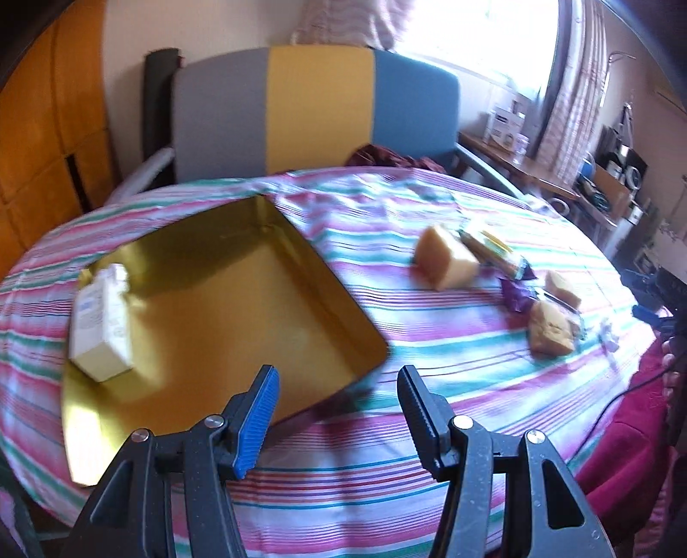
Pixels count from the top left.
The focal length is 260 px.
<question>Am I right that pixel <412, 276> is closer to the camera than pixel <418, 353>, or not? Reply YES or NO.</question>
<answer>NO</answer>
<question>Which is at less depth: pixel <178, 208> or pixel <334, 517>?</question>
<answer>pixel <334, 517></answer>
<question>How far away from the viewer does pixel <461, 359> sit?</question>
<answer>approx. 24 centimetres</answer>
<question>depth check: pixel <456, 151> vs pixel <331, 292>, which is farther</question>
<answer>pixel <456, 151></answer>
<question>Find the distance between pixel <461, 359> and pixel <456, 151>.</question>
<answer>approx. 100 centimetres</answer>
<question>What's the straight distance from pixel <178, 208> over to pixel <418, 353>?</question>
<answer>approx. 45 centimetres</answer>
